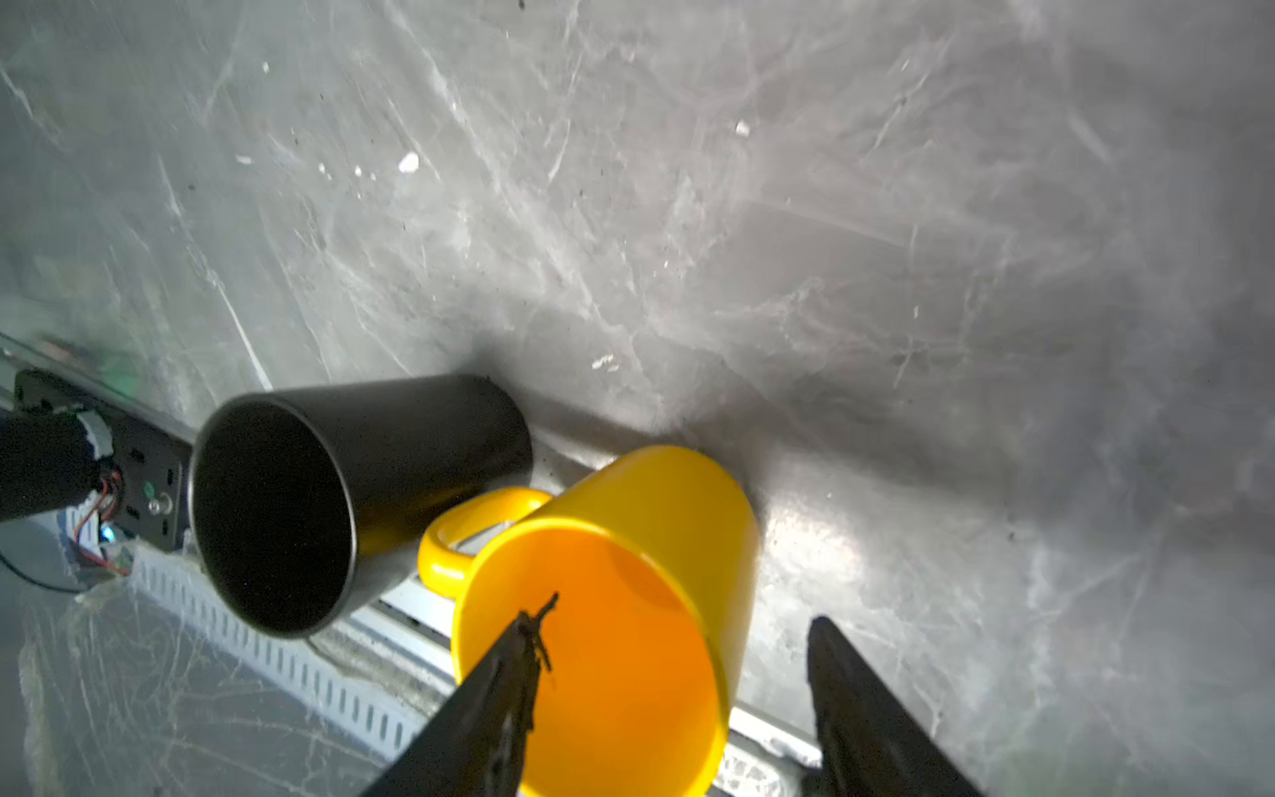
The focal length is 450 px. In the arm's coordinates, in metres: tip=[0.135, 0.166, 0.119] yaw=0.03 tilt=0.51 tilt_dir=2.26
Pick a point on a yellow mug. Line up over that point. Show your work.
Yellow mug: at (644, 543)
Spot straight below the gripper: (693, 581)
Error right in the image ≈ -0.011 m
Error up in the image ≈ 0.011 m
Image right, in the arm's axes = (cos(yaw), sin(yaw)) = (cos(0.03), sin(0.03)) = (1.000, 0.030)
Image up, in the arm's axes = (-sin(yaw), cos(yaw)) = (-0.030, 1.000)
Move = error right × image right + error up × image up = -0.011 × (1.000, 0.030) + 0.011 × (-0.030, 1.000) = (-0.011, 0.011) m
Target = tip + move = (0.135, 0.166) + (-0.011, 0.011) = (0.124, 0.177) m
Distance to move = √((-0.011)² + 0.011²) = 0.016 m
Lined up to begin with (within 0.02 m)? 0.016 < 0.02, so yes
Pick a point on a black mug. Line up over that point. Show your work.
Black mug: at (352, 505)
Spot straight below the gripper: (693, 581)
Error right in the image ≈ -0.105 m
Error up in the image ≈ 0.013 m
Image right, in the arm's axes = (cos(yaw), sin(yaw)) = (cos(0.03), sin(0.03)) = (1.000, 0.030)
Image up, in the arm's axes = (-sin(yaw), cos(yaw)) = (-0.030, 1.000)
Move = error right × image right + error up × image up = -0.105 × (1.000, 0.030) + 0.013 × (-0.030, 1.000) = (-0.105, 0.010) m
Target = tip + move = (0.135, 0.166) + (-0.105, 0.010) = (0.030, 0.176) m
Distance to move = √((-0.105)² + 0.010²) = 0.105 m
Lined up to begin with (within 0.02 m)? 0.105 ≥ 0.02, so no
